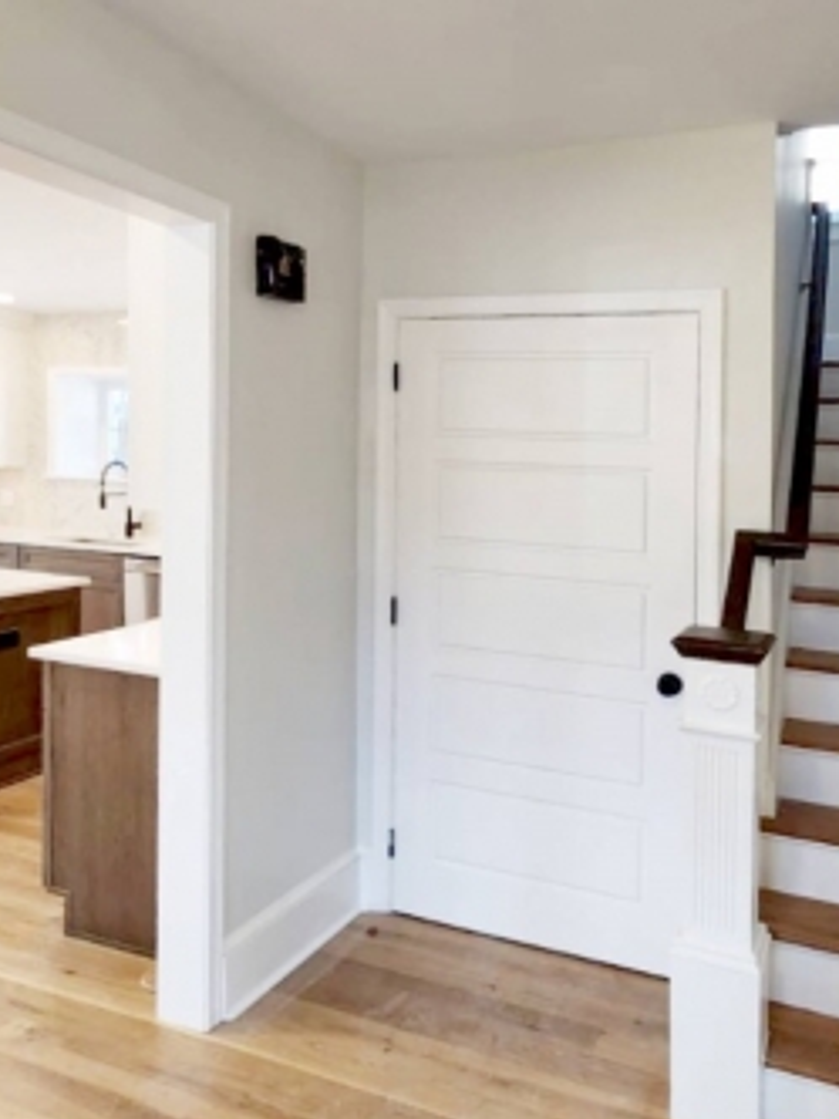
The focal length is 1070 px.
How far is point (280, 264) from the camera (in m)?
2.871
